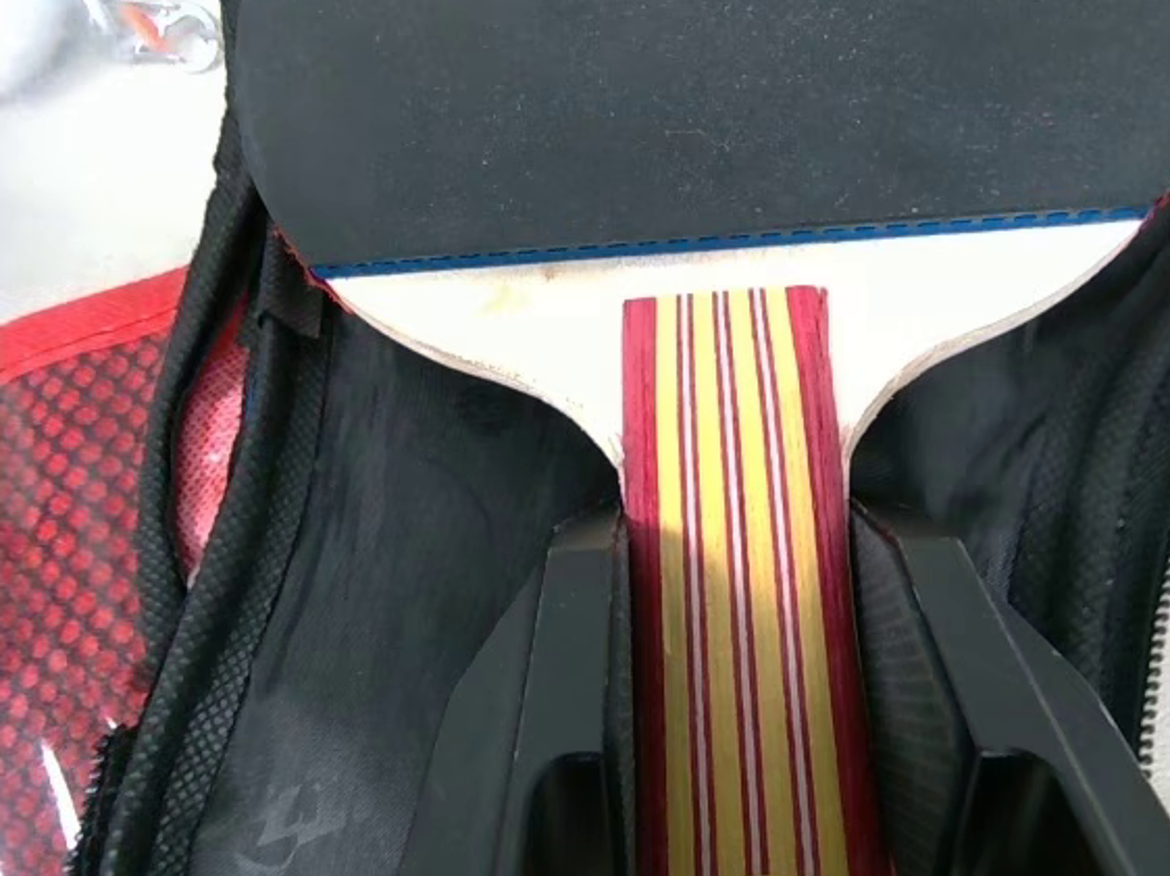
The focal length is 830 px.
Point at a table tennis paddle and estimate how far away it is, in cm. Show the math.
Position in the image: (729, 373)
Edges: (732, 253), (777, 874)
Size in pixels = √((777 − 732)² + (874 − 253)²) = 623 px
True size ≈ 7.3 cm
Depth = focal length × true size / size in pixels = 830 × 7.3 / 623 = 9.7 cm
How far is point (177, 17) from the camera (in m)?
0.182
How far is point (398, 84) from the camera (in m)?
0.119
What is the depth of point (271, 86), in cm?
11.9
